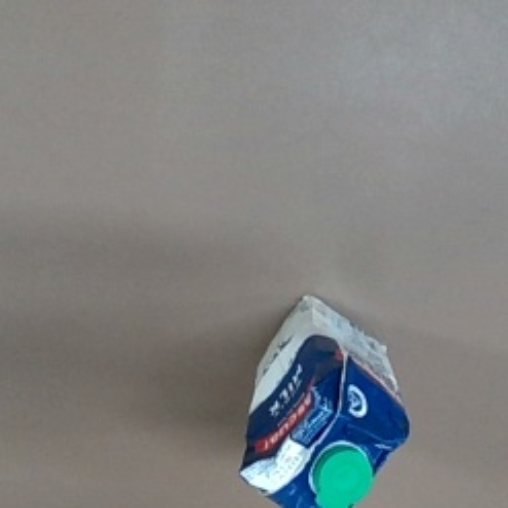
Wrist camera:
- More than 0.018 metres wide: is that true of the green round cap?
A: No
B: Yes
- B
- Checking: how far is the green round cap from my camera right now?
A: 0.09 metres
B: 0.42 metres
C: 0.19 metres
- B
